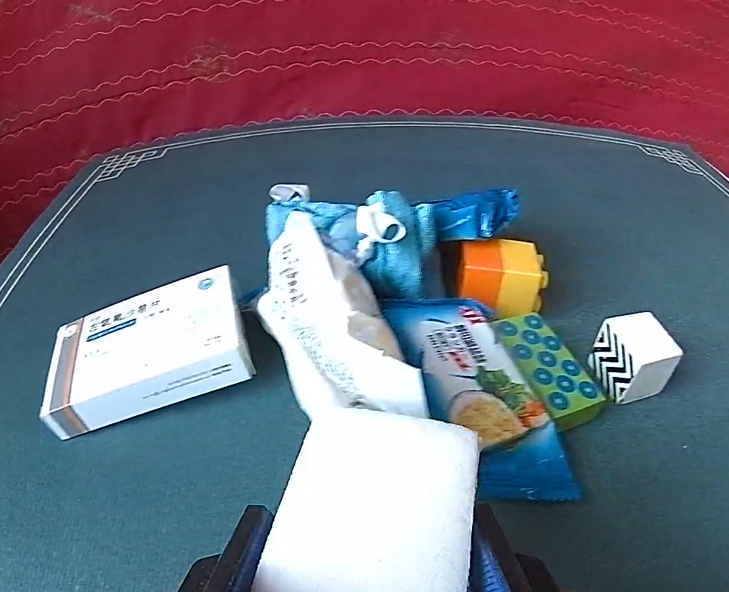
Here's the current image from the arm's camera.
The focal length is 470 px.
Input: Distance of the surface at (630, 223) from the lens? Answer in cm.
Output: 33.8cm.
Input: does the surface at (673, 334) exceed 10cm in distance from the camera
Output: Yes.
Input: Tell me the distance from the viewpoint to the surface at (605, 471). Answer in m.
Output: 0.167m.
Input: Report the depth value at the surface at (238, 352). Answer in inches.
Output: 7.5in.
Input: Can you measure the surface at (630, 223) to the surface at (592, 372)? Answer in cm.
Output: 19.1cm.
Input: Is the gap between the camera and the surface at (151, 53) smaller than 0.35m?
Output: No.
